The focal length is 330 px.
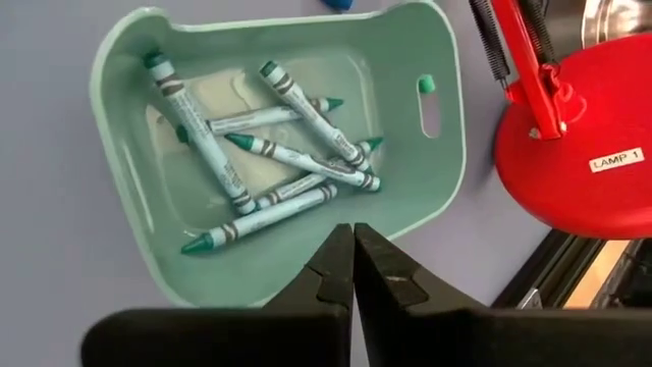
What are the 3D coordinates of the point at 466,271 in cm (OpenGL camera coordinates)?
(12.5, -7.9, -29.3)

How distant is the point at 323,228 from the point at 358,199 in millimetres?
35

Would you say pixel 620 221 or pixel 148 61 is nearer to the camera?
pixel 148 61

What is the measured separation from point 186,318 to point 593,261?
0.518 metres

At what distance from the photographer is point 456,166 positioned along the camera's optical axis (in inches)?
6.96

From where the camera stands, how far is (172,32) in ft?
0.364

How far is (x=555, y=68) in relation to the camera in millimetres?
193

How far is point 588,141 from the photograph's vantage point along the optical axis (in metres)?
0.225

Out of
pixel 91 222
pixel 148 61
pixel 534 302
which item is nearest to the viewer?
pixel 148 61

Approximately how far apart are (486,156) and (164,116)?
25.4cm

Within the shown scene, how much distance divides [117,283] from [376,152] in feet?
0.516

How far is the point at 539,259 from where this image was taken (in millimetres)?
353

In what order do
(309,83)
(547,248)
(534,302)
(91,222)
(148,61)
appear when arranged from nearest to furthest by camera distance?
(148,61), (91,222), (309,83), (534,302), (547,248)

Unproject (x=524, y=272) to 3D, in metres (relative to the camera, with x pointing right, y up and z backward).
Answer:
(0.207, -0.094, -0.341)

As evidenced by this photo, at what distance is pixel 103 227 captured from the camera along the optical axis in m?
0.144

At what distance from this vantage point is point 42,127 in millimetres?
129

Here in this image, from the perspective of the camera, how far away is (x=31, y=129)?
127mm

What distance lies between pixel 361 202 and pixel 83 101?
5.62 inches

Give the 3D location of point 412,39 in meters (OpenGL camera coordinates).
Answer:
(0.045, 0.073, -0.169)

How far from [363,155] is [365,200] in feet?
0.089

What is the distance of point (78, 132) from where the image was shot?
135 millimetres

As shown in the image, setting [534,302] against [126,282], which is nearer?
[126,282]
